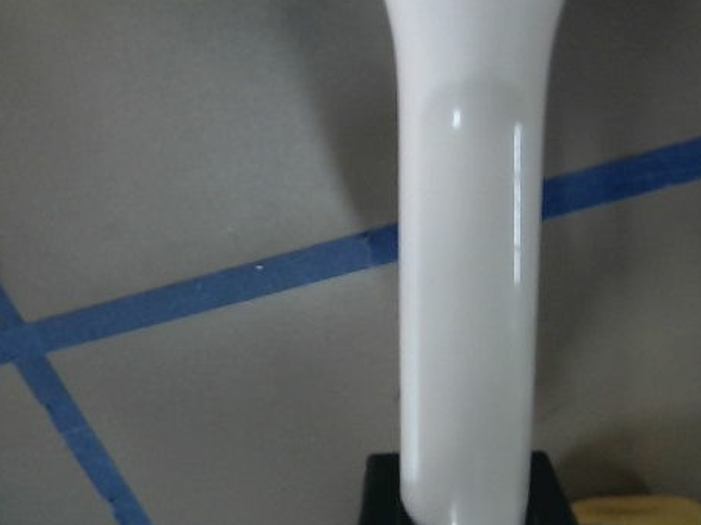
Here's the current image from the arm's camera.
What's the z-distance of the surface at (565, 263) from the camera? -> 17.1cm.
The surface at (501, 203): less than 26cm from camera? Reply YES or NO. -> YES.
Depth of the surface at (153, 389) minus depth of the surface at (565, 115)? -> 4.7cm.
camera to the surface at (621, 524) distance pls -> 18.0cm.
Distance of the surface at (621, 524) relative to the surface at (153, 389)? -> 12.8cm.
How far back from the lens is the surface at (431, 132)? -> 11.2cm.
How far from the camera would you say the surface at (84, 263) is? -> 18.3cm.
